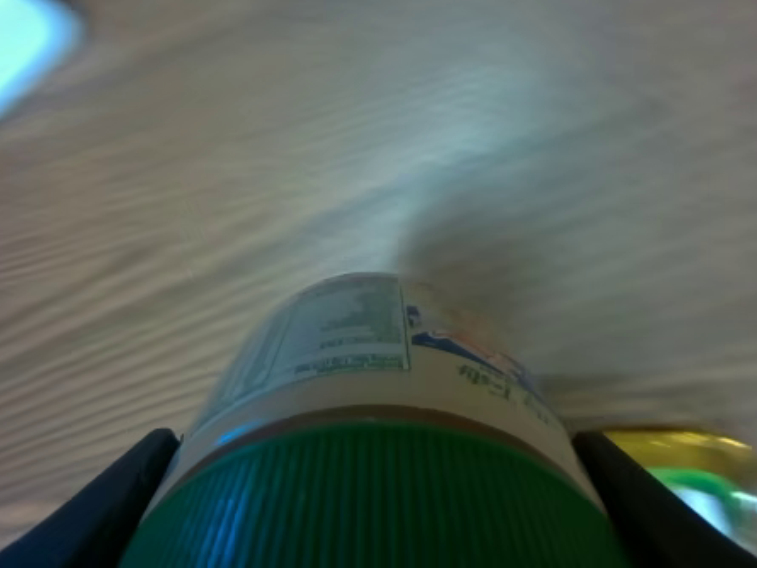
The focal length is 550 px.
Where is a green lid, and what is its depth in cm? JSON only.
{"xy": [369, 492], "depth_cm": 5.8}
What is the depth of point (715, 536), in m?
0.061
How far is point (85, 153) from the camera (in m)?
0.291
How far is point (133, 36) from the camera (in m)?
0.283
